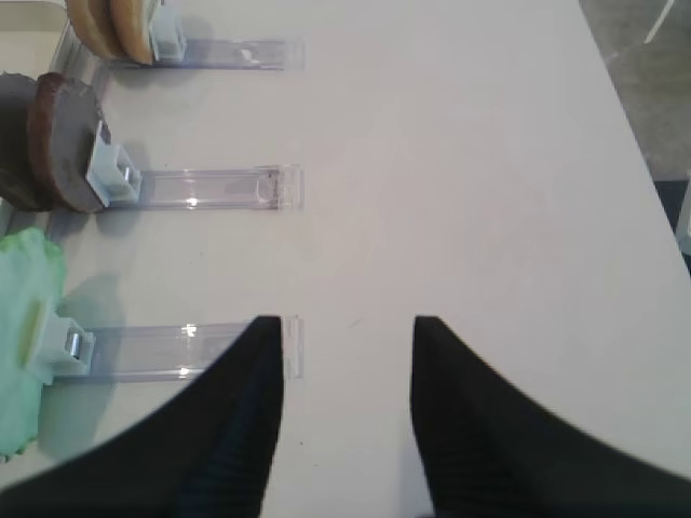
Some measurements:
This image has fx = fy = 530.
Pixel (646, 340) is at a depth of 34.2 centimeters.
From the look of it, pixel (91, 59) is 45.7 centimeters from the camera.
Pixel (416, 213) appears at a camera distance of 38.8 centimeters.
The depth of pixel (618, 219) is 39.0 centimeters.
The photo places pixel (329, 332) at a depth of 33.8 centimeters.
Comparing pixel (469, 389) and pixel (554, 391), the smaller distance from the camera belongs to pixel (469, 389).
